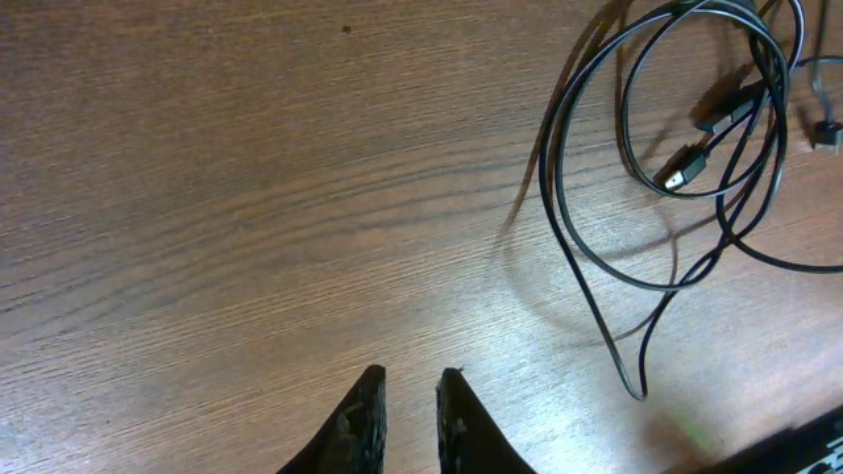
Q: Which way should I jog the tool to line it up with the small plug at (x=682, y=166), left or right?
A: right
Q: Tell me how much farther the gripper must advance to line up with the small plug at (x=682, y=166).
A: approx. 18.3 cm
